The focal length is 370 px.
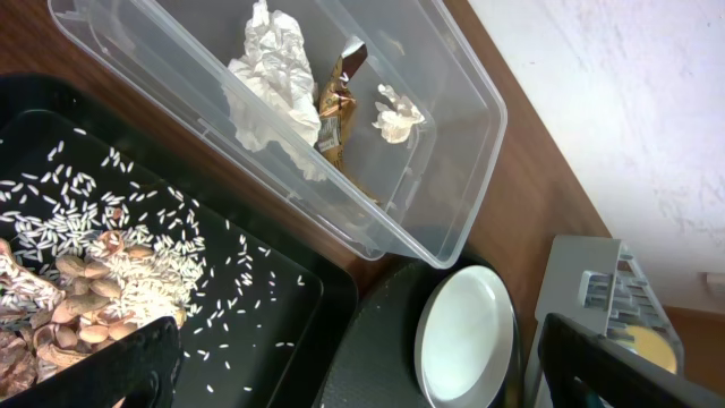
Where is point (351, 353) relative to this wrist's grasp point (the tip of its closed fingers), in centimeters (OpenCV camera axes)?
(-1.0, 11.1, 26.4)

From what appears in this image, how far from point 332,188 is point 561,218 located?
1.889 feet

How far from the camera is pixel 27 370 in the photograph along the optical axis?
7.94 inches

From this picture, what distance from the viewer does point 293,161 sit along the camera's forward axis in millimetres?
273

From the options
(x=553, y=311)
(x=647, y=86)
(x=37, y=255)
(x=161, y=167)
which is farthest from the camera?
(x=553, y=311)

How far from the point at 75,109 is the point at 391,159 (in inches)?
10.72

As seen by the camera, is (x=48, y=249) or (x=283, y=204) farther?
(x=283, y=204)

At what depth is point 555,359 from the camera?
0.088m

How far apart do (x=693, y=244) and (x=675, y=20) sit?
0.550 m

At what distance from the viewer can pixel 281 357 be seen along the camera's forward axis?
1.026 feet

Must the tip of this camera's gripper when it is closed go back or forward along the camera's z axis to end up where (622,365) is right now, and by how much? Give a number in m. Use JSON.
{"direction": "back", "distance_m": 0.028}

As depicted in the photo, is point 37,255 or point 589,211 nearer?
point 37,255

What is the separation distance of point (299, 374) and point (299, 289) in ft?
0.237

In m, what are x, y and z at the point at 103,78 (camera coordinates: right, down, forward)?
(-0.172, -0.084, 0.241)

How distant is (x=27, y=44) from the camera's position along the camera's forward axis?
21.8 centimetres

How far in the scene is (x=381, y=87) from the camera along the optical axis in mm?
384

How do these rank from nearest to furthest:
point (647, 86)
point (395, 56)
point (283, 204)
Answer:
point (283, 204)
point (395, 56)
point (647, 86)

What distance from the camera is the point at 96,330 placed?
0.222 m

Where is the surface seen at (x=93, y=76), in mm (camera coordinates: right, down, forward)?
(-176, -84, 237)

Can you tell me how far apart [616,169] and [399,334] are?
0.551 meters

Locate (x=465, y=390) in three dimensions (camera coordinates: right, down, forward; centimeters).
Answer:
(13.1, 23.7, 46.9)

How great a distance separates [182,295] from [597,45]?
1.904 feet

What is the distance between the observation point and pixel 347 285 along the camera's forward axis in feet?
1.048

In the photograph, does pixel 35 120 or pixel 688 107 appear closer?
pixel 35 120

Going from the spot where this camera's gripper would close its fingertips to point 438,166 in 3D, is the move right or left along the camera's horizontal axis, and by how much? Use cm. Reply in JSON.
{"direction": "right", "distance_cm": 8.2}

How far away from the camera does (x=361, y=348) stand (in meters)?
0.368

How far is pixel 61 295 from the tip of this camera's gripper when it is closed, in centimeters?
21.1
